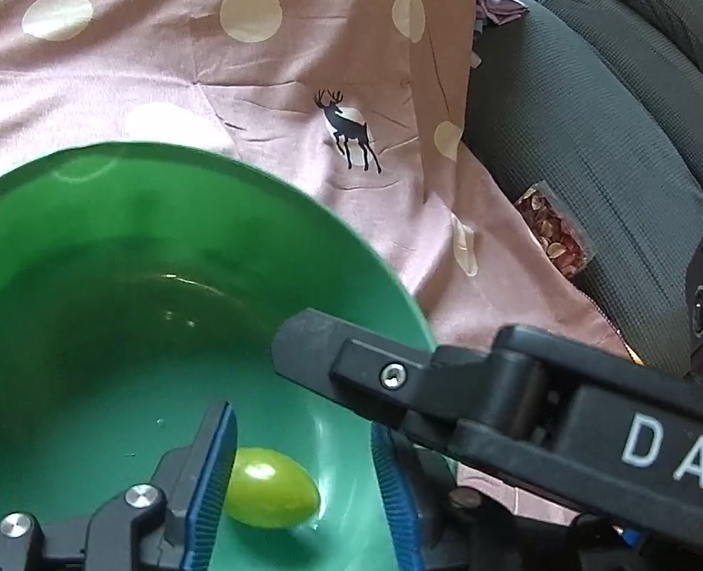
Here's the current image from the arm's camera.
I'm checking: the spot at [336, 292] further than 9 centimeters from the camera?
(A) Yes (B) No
A
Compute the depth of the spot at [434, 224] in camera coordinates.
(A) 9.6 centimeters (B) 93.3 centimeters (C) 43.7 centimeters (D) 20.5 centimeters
C
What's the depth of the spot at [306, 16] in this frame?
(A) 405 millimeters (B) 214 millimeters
A
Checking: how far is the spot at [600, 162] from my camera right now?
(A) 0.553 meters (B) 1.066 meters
A
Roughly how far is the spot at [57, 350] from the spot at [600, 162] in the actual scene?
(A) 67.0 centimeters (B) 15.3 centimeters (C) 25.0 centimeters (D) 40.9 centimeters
A
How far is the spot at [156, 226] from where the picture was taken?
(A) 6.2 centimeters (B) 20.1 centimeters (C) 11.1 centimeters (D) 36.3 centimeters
B
